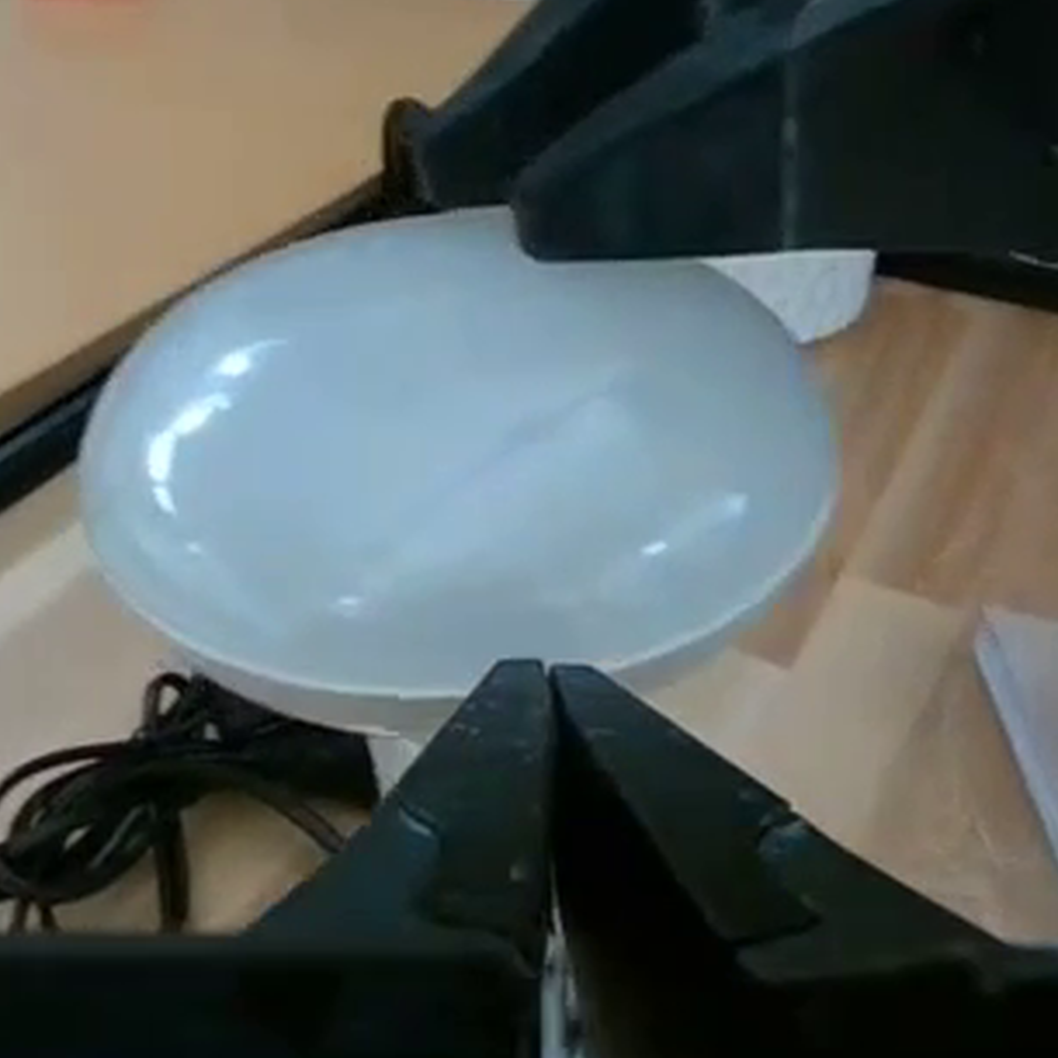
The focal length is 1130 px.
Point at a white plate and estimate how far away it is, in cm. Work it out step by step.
Position in the image: (463, 456)
Edge pixels: (95, 548), (813, 388)
Span in the image = √((813 - 95)² + (548 - 388)²) = 736 px
True span ≈ 9.5 cm
Depth = focal length × true span / span in the image = 1130 × 9.5 / 736 = 14.6 cm
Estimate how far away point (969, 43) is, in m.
0.14
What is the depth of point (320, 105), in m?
0.79
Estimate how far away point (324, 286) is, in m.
0.16
